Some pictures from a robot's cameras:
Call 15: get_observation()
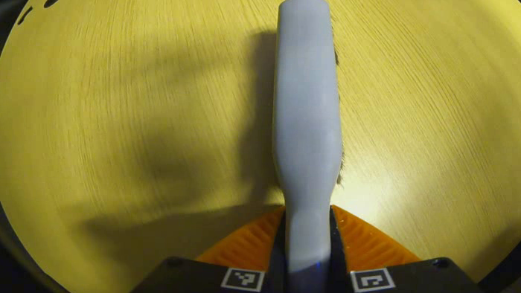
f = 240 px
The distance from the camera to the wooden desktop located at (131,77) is 17.2 cm.
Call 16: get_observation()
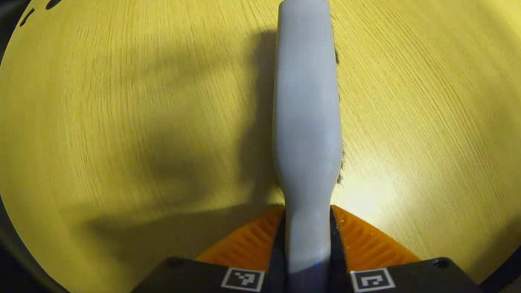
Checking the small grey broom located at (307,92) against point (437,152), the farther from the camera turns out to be point (437,152).
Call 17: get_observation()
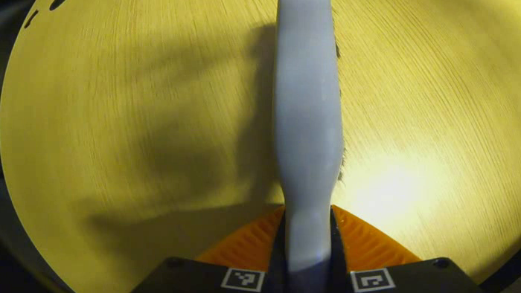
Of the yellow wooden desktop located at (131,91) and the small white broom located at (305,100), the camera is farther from the yellow wooden desktop.
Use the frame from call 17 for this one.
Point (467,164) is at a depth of 13.5 cm.
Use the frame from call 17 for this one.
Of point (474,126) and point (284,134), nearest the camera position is point (284,134).
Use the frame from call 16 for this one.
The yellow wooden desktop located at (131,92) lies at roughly 17.0 cm from the camera.
